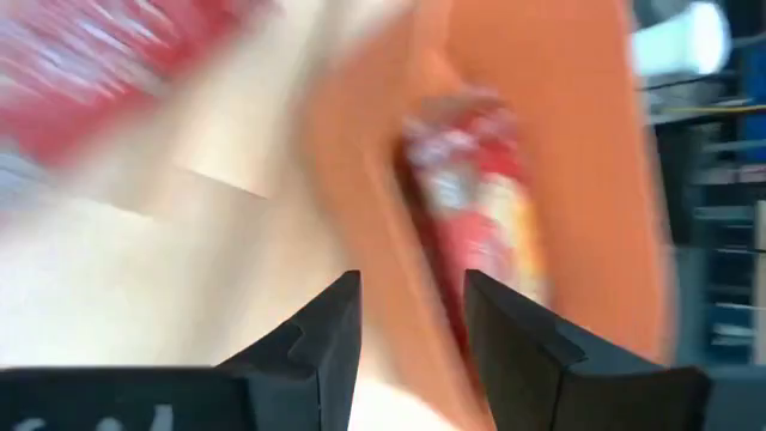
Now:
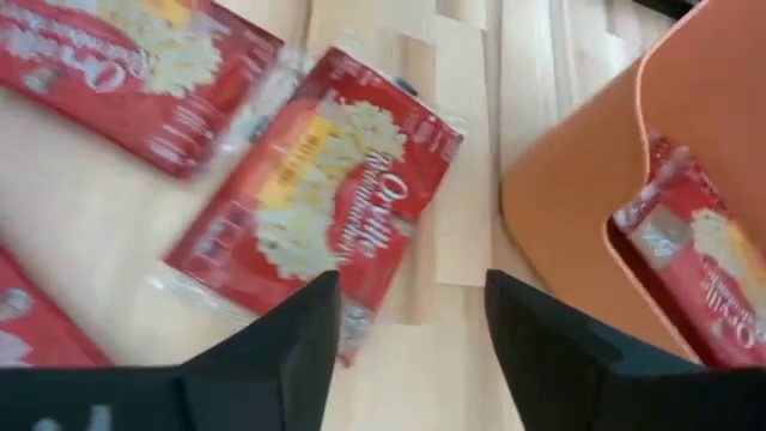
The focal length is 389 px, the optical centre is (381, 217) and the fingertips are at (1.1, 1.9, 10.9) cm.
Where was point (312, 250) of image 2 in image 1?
out of view
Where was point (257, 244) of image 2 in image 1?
out of view
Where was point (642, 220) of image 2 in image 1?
[438, 164]
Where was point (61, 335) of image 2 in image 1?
out of view
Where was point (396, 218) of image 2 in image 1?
[137, 64]
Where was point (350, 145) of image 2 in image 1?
out of view
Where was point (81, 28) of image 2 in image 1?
out of view
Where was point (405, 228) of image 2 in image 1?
[150, 82]
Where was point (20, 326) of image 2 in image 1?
out of view
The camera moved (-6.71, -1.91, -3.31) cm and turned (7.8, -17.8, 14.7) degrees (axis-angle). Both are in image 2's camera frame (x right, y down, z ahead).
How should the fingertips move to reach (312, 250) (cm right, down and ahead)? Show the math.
In image 1: out of view, so can't triangulate
Depth by eye: about 20.8 cm
Right of the camera = (x - centre x) * depth / focal length = (312 - 381) * 20.8 / 389 = -3.7 cm
Down from the camera = (y - centre y) * depth / focal length = (250 - 217) * 20.8 / 389 = 1.8 cm
From the fingertips = (right, down, depth) - fingertips = (-3.7, 1.8, 20.8) - (1.1, 1.9, 10.9) = (-4.8, -0.1, 9.9) cm
Is that point where the fingertips would close? no
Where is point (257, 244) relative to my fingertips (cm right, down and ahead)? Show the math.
In image 1: out of view, so can't triangulate
Depth by eye: about 20.2 cm
Right of the camera = (x - centre x) * depth / focal length = (257 - 381) * 20.2 / 389 = -6.4 cm
Down from the camera = (y - centre y) * depth / focal length = (244 - 217) * 20.2 / 389 = 1.4 cm
From the fingertips = (right, down, depth) - fingertips = (-6.4, 1.4, 20.2) - (1.1, 1.9, 10.9) = (-7.5, -0.5, 9.3) cm
Is that point where the fingertips would close? no
